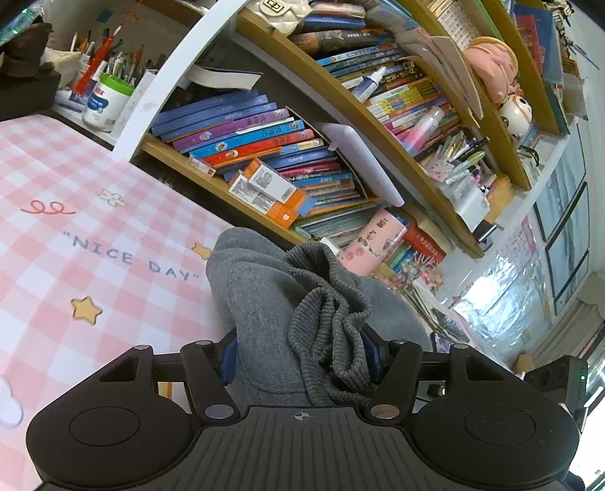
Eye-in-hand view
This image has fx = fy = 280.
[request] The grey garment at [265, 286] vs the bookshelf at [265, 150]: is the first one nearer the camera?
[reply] yes
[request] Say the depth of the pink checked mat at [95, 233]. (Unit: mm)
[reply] It's about 221 mm away.
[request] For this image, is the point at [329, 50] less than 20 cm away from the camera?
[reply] no
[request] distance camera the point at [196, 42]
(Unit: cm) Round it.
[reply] Looks like 33 cm.
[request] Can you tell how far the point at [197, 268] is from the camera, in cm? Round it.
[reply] It's roughly 31 cm from the lens.
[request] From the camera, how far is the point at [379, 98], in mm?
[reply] Roughly 537 mm.
